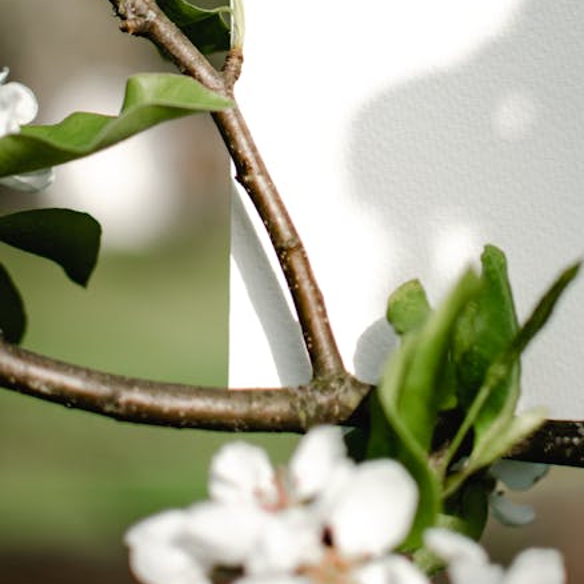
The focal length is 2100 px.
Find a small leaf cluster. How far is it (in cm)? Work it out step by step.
Location: (456, 390)
Endpoints: (418, 535), (492, 246)
Size in pixels = sqrt((492 - 418)^2 + (535 - 246)^2) = 298 px
True size: about 5.4 cm
Distance from the camera = focal length * true size / size in pixels = 2100 * 5.4 / 298 = 38.1 cm
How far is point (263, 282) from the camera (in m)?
0.408
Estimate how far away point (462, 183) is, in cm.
41.1
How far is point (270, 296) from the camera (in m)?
0.408
